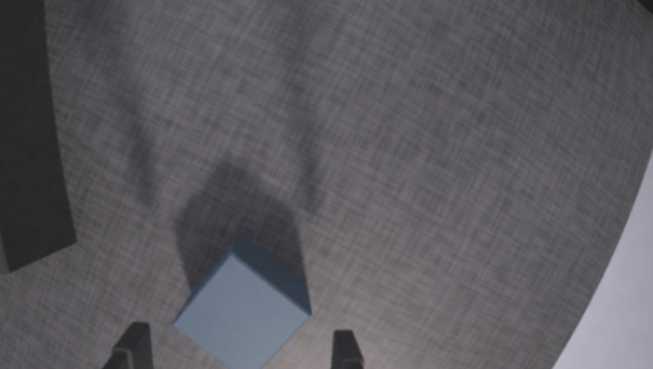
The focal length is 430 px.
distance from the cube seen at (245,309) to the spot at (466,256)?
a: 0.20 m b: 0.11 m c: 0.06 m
b
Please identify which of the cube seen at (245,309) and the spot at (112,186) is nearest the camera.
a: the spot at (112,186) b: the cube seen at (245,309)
b
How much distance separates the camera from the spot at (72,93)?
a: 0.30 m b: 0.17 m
b
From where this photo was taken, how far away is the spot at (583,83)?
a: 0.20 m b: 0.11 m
a
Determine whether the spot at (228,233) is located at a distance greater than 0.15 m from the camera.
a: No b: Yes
b
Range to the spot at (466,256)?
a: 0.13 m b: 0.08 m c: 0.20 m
c
